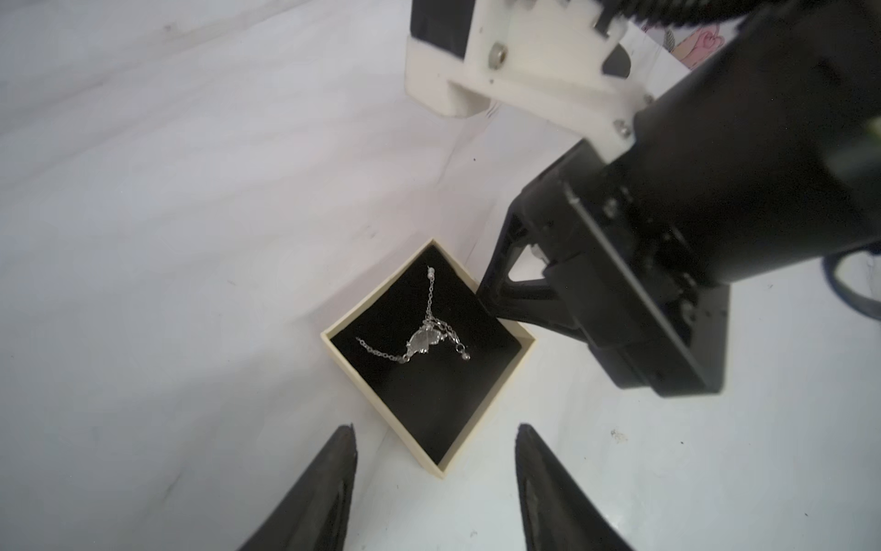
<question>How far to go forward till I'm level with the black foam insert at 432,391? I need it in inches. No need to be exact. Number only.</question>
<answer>2</answer>
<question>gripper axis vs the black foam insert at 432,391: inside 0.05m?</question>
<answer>Yes.</answer>
